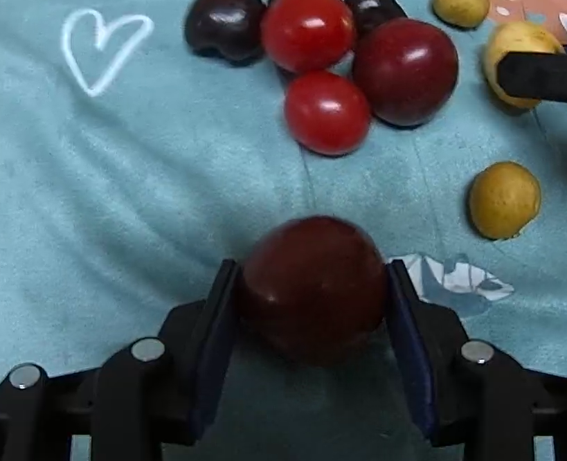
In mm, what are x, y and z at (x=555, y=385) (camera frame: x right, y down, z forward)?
(55, 35, 72)

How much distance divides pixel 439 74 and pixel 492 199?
0.05 meters

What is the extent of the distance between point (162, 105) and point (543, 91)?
0.14 metres

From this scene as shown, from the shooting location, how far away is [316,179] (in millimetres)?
144

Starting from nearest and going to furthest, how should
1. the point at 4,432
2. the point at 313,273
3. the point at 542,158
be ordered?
1. the point at 4,432
2. the point at 313,273
3. the point at 542,158

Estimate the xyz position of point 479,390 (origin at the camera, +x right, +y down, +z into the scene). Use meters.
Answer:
(0.036, 0.031, 0.070)

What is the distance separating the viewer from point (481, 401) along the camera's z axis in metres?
0.07

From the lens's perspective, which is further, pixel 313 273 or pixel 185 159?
pixel 185 159

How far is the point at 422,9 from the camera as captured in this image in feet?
0.58

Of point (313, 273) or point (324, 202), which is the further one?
point (324, 202)

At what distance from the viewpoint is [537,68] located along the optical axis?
12.8 cm

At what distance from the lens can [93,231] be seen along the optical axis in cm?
13.1

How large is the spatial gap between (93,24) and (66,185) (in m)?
0.08

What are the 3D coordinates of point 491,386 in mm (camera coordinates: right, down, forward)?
(37, 30, 67)

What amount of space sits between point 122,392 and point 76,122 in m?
0.11

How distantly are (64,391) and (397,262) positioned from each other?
90 mm

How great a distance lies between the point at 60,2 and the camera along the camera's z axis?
0.521 ft

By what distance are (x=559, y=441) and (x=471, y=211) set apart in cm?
9.4

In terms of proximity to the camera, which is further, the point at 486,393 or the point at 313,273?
the point at 313,273

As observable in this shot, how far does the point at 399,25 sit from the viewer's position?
13.0 centimetres

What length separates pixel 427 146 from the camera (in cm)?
15.2

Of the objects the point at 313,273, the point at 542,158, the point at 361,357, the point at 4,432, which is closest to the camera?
the point at 4,432

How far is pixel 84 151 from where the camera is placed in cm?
13.8
